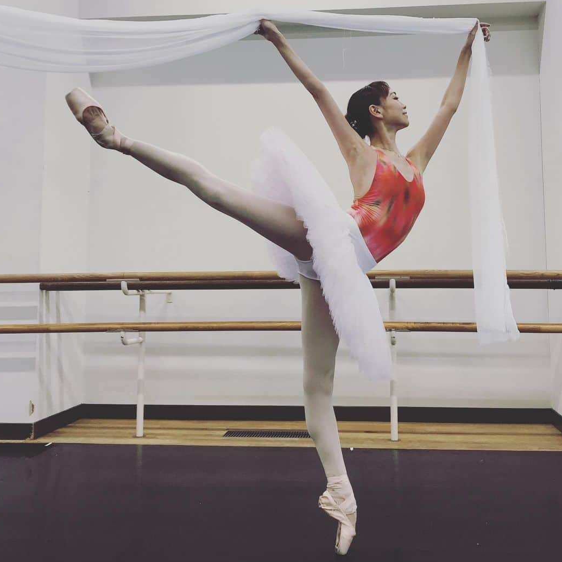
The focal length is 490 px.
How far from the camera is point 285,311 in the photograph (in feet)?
10.4

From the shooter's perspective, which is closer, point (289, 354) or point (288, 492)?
point (288, 492)

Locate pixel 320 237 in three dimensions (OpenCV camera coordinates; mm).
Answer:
(93, -105, 1178)

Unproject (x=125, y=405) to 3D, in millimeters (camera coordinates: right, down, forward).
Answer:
(-1020, 814, 3228)

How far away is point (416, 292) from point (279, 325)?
1035mm

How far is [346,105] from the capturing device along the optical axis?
3.28 metres

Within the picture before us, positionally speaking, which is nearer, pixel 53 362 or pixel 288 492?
pixel 288 492

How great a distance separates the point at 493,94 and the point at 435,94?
14.5 inches

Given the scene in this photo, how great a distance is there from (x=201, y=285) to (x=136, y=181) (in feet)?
3.44

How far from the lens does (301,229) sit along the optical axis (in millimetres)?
1244

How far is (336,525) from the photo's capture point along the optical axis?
5.05 feet

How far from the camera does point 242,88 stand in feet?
11.0

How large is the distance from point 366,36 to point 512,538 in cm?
304

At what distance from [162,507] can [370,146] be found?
53.1 inches

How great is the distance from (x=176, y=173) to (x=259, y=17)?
1.93 ft

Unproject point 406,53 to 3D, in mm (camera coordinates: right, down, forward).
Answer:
(837, -1512, 3282)

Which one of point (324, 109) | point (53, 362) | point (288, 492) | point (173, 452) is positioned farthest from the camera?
point (53, 362)

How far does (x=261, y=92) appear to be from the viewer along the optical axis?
10.9 feet

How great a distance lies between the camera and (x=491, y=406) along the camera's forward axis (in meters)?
3.07

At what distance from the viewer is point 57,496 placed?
5.87ft

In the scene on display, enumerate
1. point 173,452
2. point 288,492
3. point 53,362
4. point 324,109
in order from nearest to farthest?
point 324,109
point 288,492
point 173,452
point 53,362

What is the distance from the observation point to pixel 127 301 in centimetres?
327
